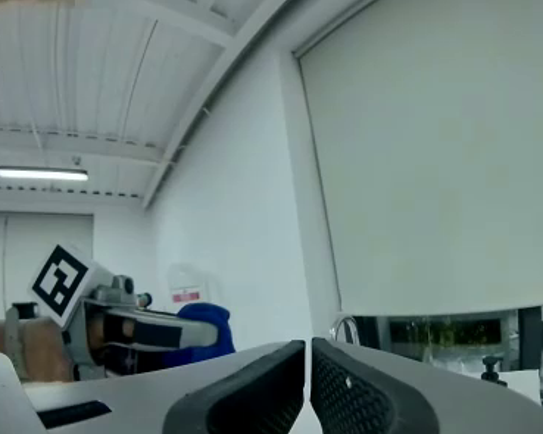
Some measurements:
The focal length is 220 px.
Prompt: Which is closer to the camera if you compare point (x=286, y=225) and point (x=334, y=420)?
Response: Point (x=334, y=420)

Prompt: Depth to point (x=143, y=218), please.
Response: 4254 mm

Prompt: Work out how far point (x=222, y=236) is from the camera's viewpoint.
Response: 1530 mm

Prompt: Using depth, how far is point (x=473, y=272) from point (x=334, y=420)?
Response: 759 mm

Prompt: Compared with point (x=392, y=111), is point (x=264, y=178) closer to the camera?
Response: No

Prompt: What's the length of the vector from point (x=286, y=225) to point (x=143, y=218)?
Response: 4178 mm

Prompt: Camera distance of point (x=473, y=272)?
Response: 518 mm

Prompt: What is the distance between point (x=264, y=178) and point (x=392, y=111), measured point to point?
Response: 704 mm

